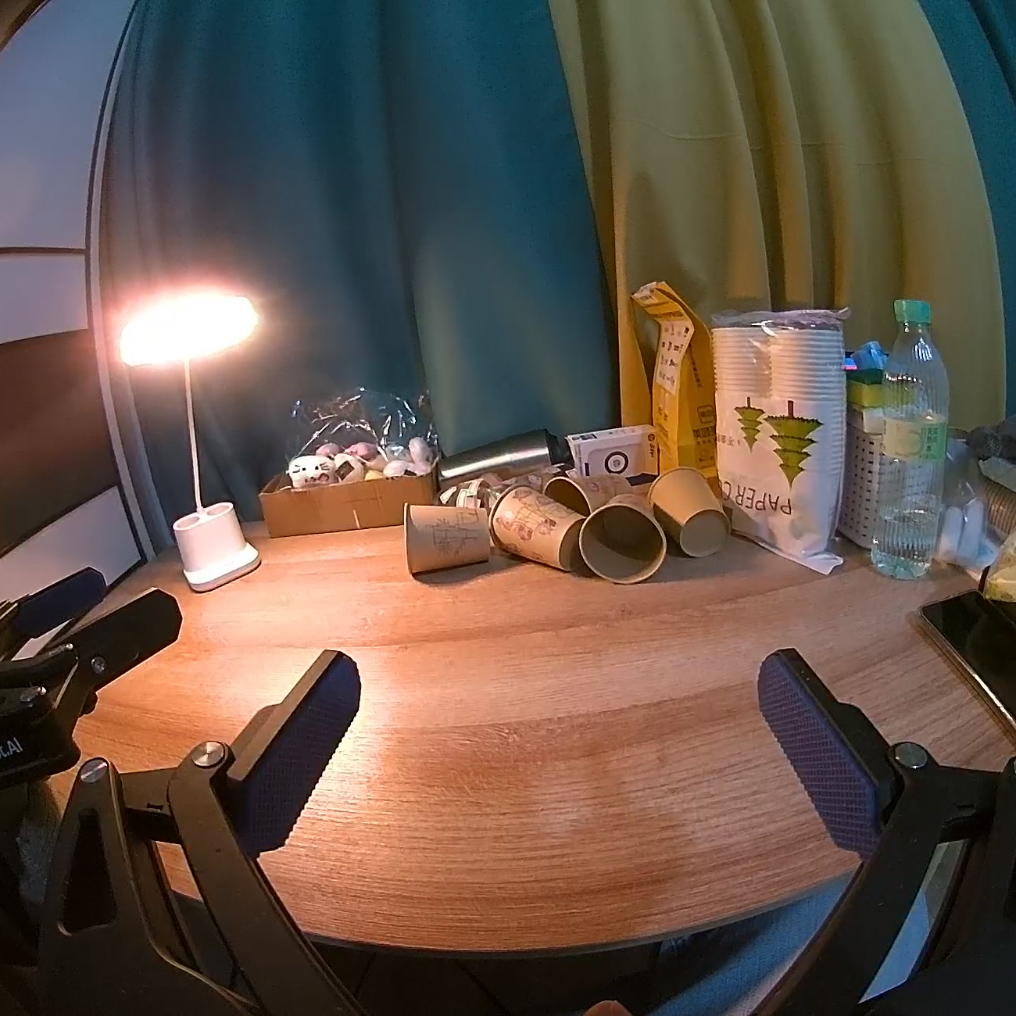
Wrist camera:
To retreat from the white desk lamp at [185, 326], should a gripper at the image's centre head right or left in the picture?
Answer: Right.
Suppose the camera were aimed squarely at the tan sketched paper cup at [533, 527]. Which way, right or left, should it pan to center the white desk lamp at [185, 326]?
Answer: Left.
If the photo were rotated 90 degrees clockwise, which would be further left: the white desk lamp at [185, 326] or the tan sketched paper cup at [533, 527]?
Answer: The tan sketched paper cup.
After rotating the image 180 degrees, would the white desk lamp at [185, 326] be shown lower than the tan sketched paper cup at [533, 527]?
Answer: Yes.
